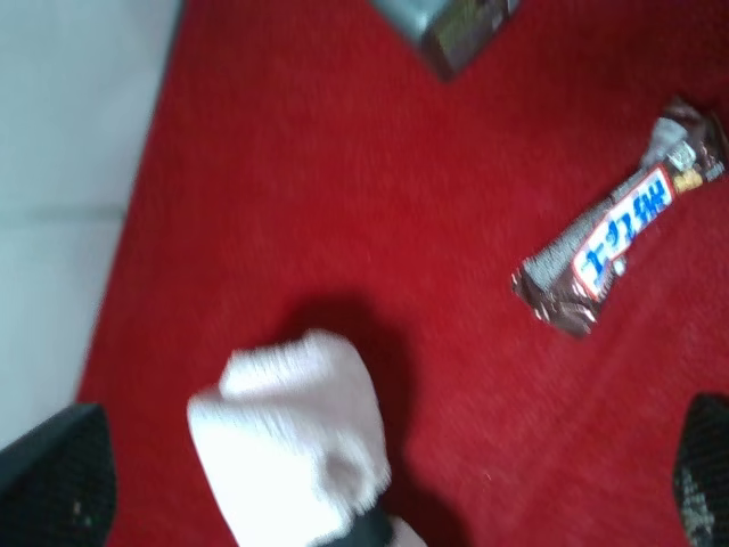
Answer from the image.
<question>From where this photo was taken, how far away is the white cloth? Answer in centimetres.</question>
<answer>30.5</answer>
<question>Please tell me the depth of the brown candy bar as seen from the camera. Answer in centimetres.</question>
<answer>33.8</answer>
